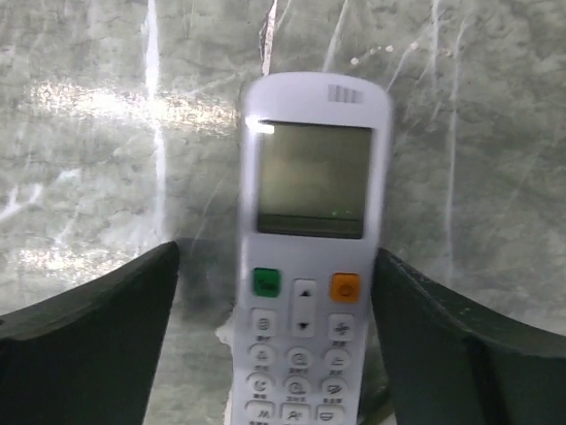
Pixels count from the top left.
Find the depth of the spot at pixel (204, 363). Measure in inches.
6.5
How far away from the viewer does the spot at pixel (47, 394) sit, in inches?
2.8
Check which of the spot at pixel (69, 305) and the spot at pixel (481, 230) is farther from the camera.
spot at pixel (481, 230)
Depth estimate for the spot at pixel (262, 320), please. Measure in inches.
5.4
